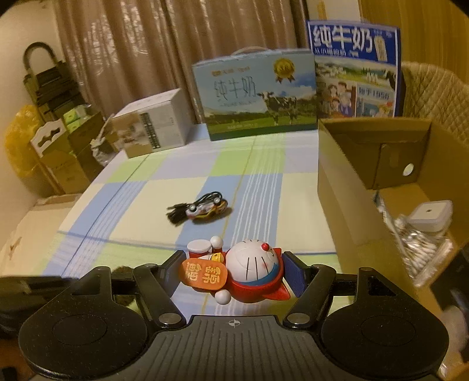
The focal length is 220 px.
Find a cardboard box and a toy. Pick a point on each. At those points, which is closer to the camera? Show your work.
Cardboard box: at (363, 154), depth ~ 27.2 cm
Toy: at (212, 204), depth ~ 32.4 cm
Compare the depths: 27.2 < 32.4
Answer: cardboard box
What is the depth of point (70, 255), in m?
0.33
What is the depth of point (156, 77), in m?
1.28
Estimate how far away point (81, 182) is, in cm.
100.9
